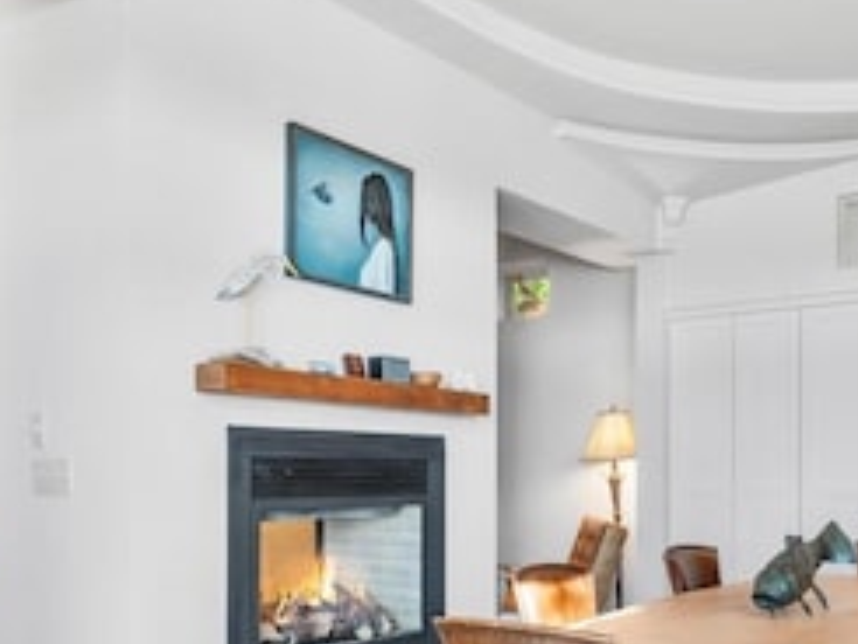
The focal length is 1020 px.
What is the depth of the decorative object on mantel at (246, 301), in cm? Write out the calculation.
Opposite edges: (264, 252), (251, 362)
True span ≈ 35.9 cm
Span in pixels = √((264 - 251)² + (362 - 252)²) = 111 px
Distance = focal length × true span / span in pixels = 1020 × 35.9 / 111 = 329.9 cm
